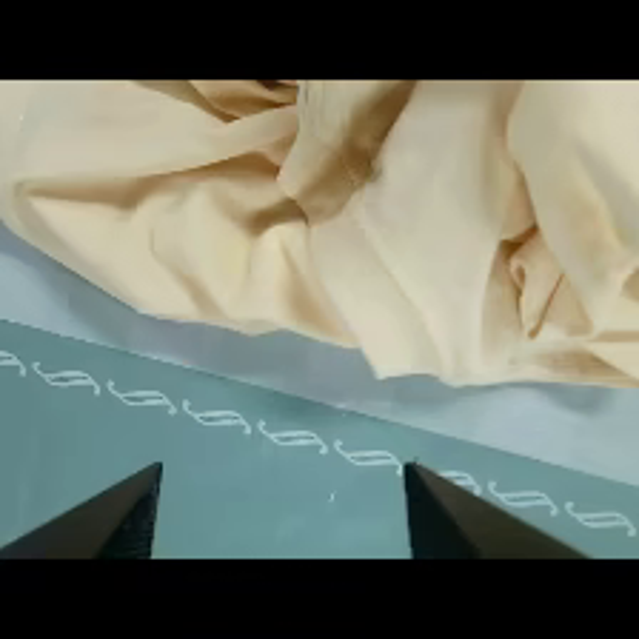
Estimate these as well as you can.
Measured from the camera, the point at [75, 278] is 29.8 cm away.
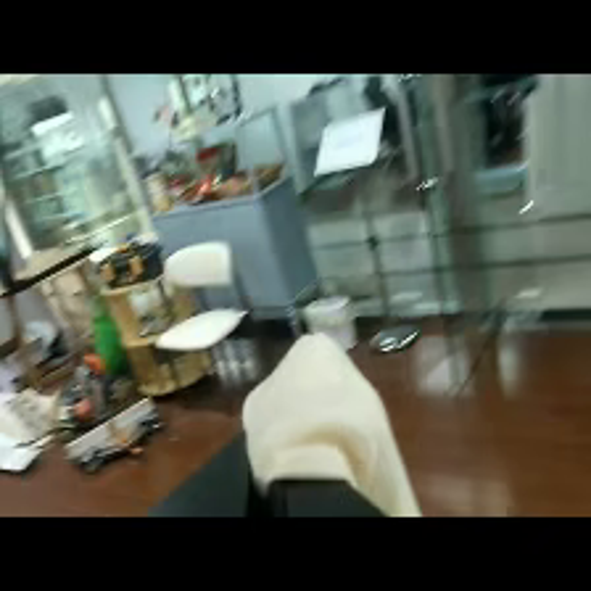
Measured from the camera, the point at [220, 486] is 14.6 cm away.
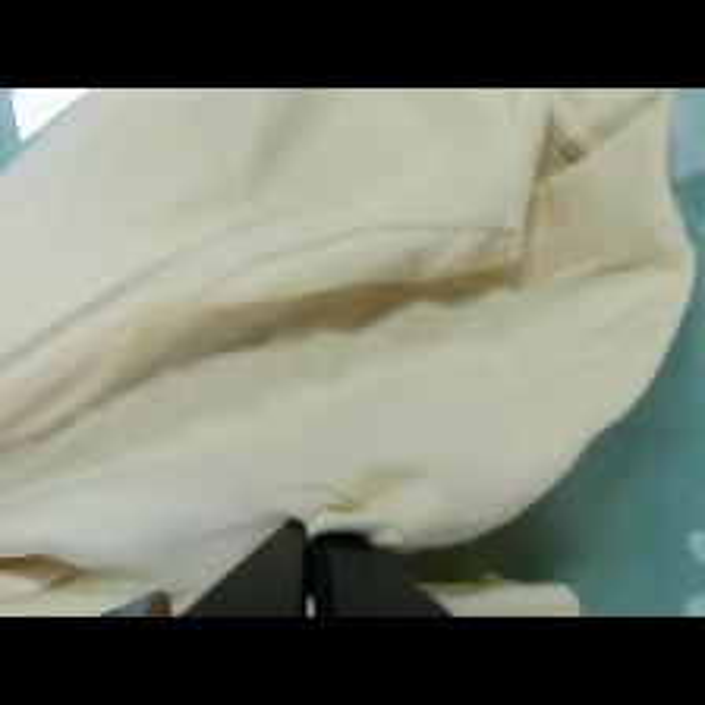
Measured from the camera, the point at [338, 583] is 14.9 cm away.
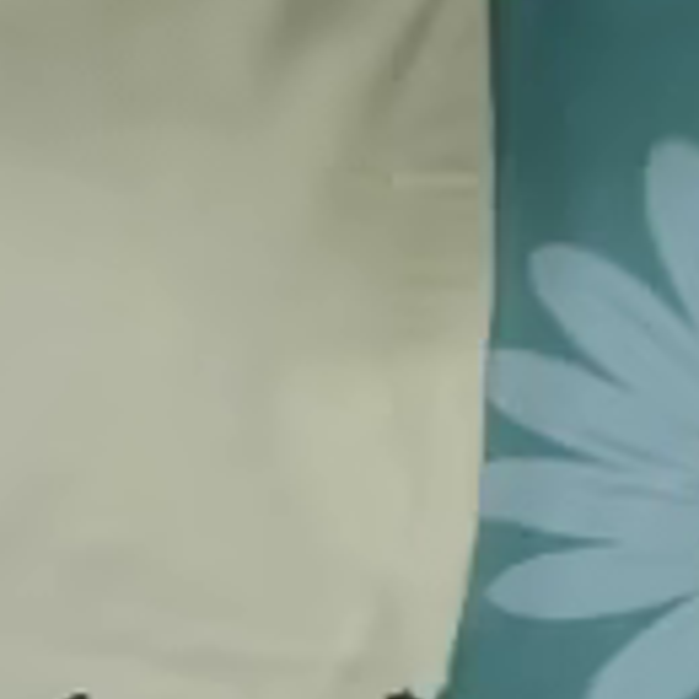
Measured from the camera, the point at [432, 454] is 22.3 cm away.
